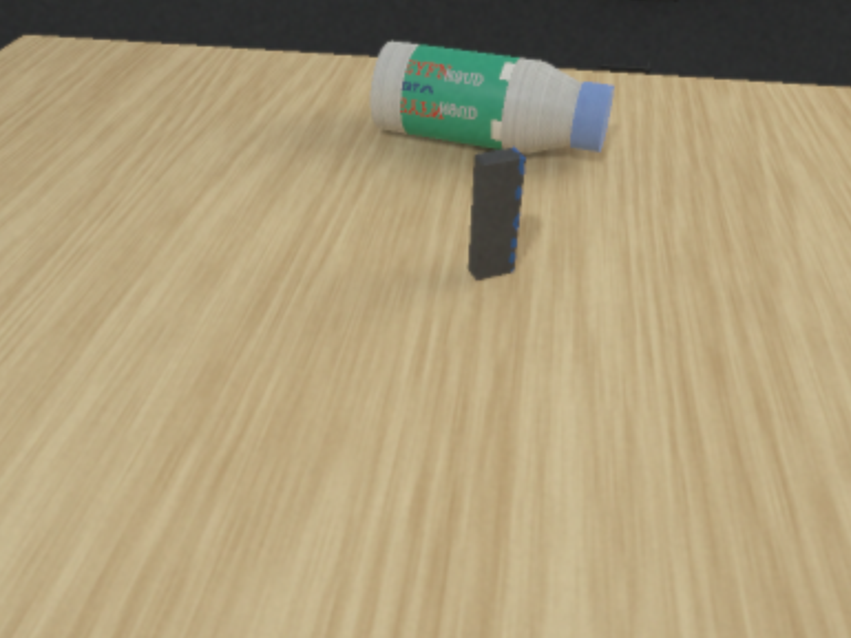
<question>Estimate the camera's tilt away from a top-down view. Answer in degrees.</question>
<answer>~49 degrees</answer>
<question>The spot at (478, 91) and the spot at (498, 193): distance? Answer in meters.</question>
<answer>~0.09 m</answer>
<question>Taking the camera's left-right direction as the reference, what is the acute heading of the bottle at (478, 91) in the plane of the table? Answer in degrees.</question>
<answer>~19 degrees</answer>
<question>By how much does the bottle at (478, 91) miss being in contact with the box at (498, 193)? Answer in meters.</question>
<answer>~0.07 m</answer>
